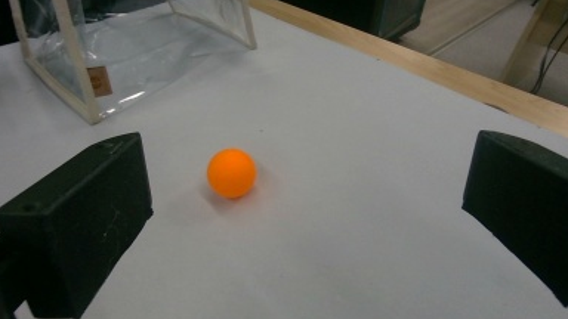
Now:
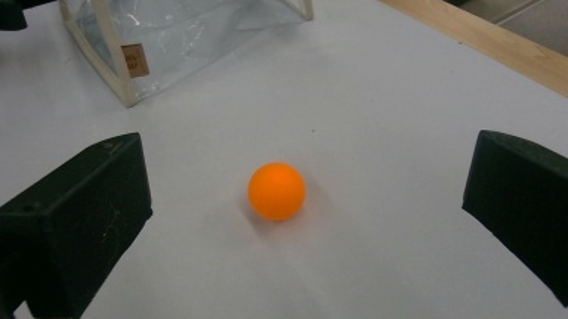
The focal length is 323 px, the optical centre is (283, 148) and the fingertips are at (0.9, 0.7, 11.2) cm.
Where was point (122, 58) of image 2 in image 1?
[87, 79]
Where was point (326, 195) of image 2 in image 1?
[275, 178]
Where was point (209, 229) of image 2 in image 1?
[173, 213]
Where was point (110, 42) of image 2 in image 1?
[77, 64]
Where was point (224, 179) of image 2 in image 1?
[185, 173]
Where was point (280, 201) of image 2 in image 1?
[235, 178]
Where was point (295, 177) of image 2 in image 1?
[246, 161]
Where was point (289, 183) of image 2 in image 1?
[241, 165]
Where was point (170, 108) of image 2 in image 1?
[133, 122]
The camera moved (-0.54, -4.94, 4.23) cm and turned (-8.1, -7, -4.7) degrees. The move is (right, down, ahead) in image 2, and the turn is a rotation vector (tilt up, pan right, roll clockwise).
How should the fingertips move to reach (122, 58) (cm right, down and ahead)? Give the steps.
Match in image 1: (87, 79)
Lens distortion: small
With the camera's turn undone = (87, 79) rotated by (8.1, 7, 4.7) degrees = (138, 21)
Shift in y = 21 - 58 = -37 px
Pixels from centre = 21 - 148 = -127 px
Depth = (focal length * move down - pixels from centre * move ahead) / shift = (323 * (-4.94) - (-127) * 4.23) / (-37) = (-1595.62 - (-537.21)) / (-37) = -1058.41 / (-37) = 28.6 cm
Right of the camera ≈ -14.4 cm
Down from the camera ≈ -8.1 cm
Offset = (right, down, depth) - fingertips = (-14.4, -8.1, 28.6) - (0.9, 0.7, 11.2) = (-15.3, -8.8, 17.4) cm
Is that point where the fingertips would close? no
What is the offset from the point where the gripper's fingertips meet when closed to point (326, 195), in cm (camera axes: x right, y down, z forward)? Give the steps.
Match in image 1: (275, 178)
Lens distortion: small
With the camera's turn undone = (275, 178) rotated by (8.1, 7, 4.7) degrees = (314, 133)
Shift in y = 133 - 195 = -62 px
Pixels from centre = 133 - 148 = -15 px
Depth = (focal length * move down - pixels from centre * move ahead) / shift = (323 * (-4.94) - (-15) * 4.23) / (-62) = (-1595.62 - (-63.45)) / (-62) = -1532.17 / (-62) = 24.7 cm
Right of the camera = (x - centre x) * depth / focal length = (326 - 283) * 24.7 / 323 = 3.3 cm
Down from the camera = (y - centre y) * depth / focal length = (195 - 148) * 24.7 / 323 = 3.6 cm
Offset = (right, down, depth) - fingertips = (3.3, 3.6, 24.7) - (0.9, 0.7, 11.2) = (2.4, 2.9, 13.5) cm
Is that point where the fingertips would close? no
